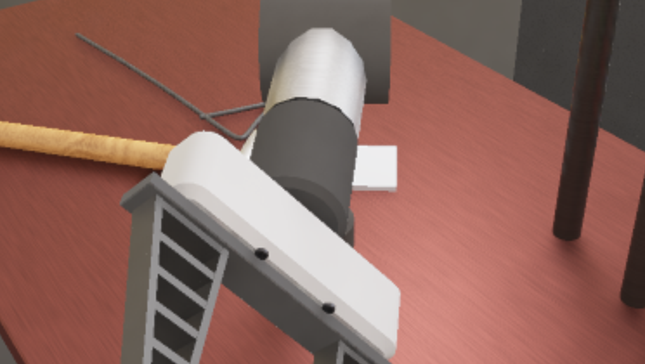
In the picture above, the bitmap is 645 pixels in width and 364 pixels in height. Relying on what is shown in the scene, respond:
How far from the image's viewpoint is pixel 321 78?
1.359ft

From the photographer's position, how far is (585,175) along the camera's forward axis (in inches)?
32.25

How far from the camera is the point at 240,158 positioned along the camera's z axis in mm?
350

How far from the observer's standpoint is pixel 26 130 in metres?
0.973

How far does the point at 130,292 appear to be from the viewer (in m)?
0.302

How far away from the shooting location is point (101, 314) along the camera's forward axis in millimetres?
777

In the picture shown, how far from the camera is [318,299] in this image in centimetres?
35.1

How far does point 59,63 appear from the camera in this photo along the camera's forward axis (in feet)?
3.785
